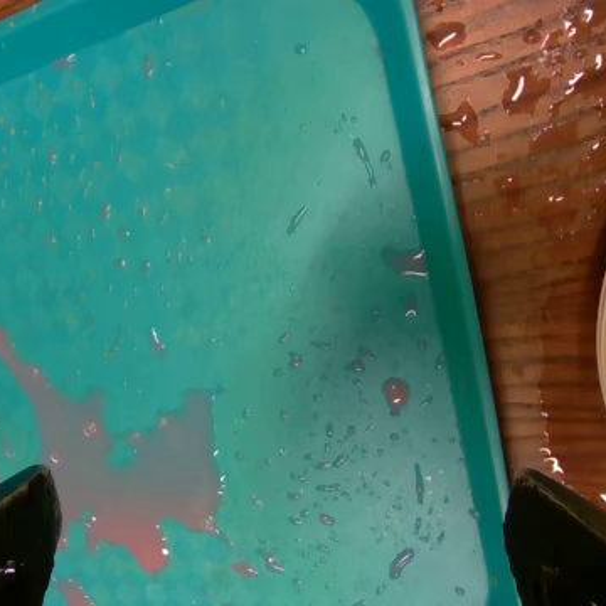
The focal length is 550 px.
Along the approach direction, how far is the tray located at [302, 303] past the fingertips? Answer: 11.9 cm.
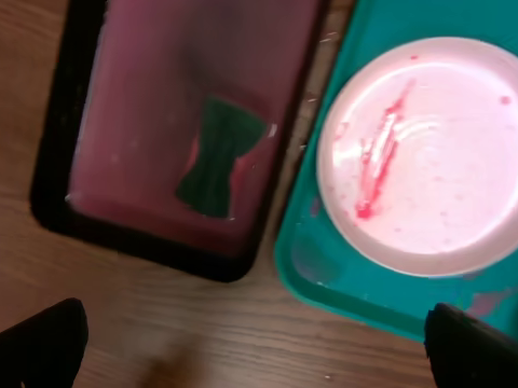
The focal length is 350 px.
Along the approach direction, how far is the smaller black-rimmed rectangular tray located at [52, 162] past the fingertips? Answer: 19.5 cm.
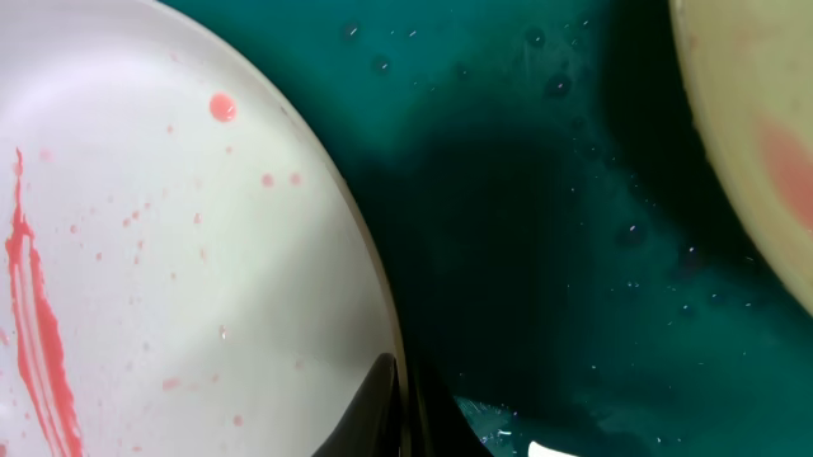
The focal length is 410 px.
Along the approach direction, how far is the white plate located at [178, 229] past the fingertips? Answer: 2.7 cm.
